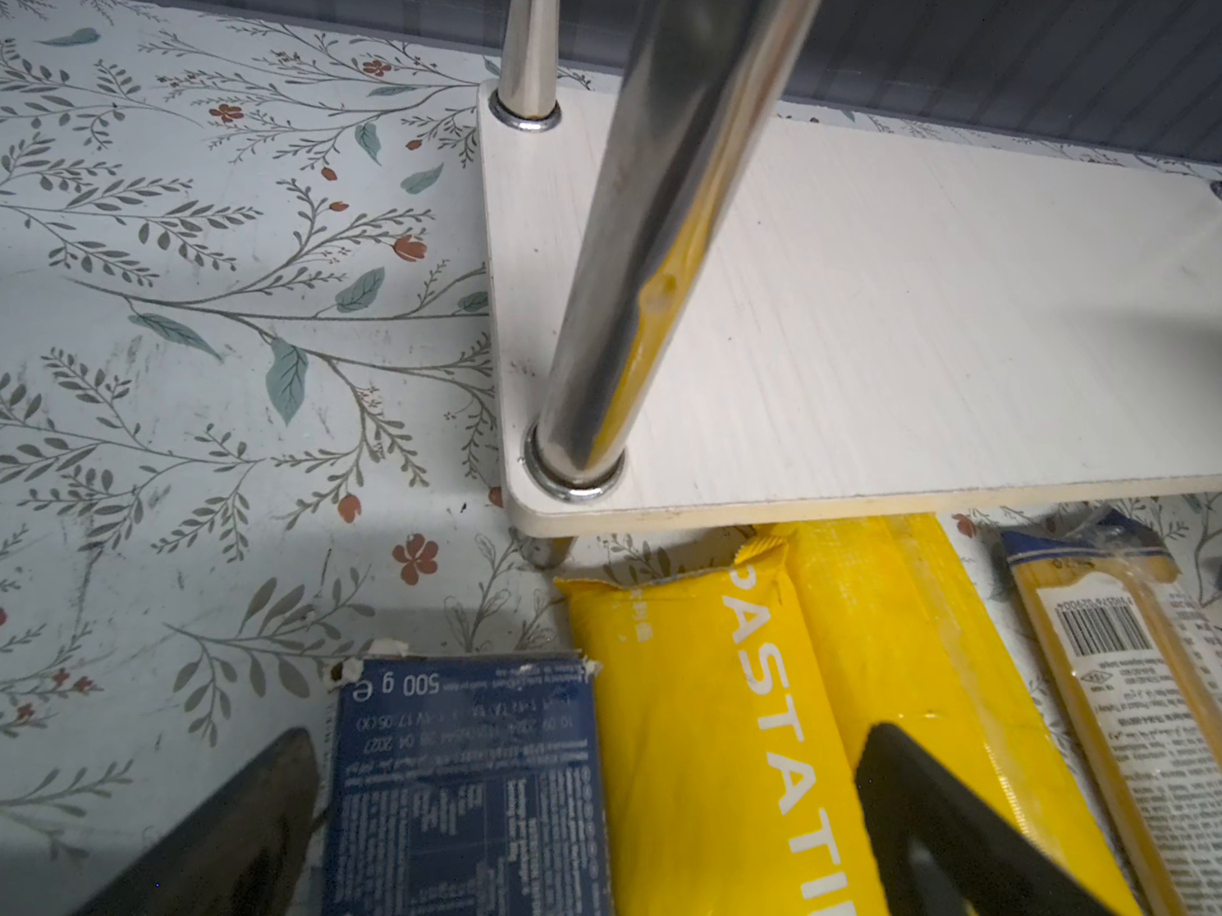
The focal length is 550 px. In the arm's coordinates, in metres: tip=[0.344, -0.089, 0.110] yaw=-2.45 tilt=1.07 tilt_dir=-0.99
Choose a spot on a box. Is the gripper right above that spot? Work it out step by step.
Box: pixel (464, 800)
Spot straight below the gripper: (540, 779)
Error right in the picture ≈ -0.019 m
Error up in the picture ≈ -0.005 m
Picture right, in the arm's axes = (cos(yaw), sin(yaw)) = (cos(-2.45), sin(-2.45)) = (-0.770, -0.638)
Picture up, in the arm's axes = (-sin(yaw), cos(yaw)) = (0.638, -0.770)
Move = error right × picture right + error up × picture up = -0.019 × (-0.770, -0.638) + (-0.005) × (0.638, -0.770) = (0.011, 0.016) m
Target = tip + move = (0.344, -0.089) + (0.011, 0.016) = (0.355, -0.073) m
Length of the move = √(0.011² + 0.016²) = 0.019 m
Lined up (within 0.02 m)? 0.019 < 0.02, so yes
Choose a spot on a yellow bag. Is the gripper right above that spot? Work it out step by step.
Yellow bag: pixel (720, 759)
Spot straight below the gripper: (540, 779)
Error right in the picture ≈ 0.054 m
Error up in the picture ≈ 0.006 m
Picture right, in the arm's axes = (cos(yaw), sin(yaw)) = (cos(-2.45), sin(-2.45)) = (-0.770, -0.638)
Picture up, in the arm's axes = (-sin(yaw), cos(yaw)) = (0.638, -0.770)
Move = error right × picture right + error up × picture up = 0.054 × (-0.770, -0.638) + 0.006 × (0.638, -0.770) = (-0.038, -0.039) m
Target = tip + move = (0.344, -0.089) + (-0.038, -0.039) = (0.306, -0.128) m
Length of the move = √((-0.038)² + (-0.039)²) = 0.054 m
Lined up (within 0.02 m)? 0.054 ≥ 0.02, so no
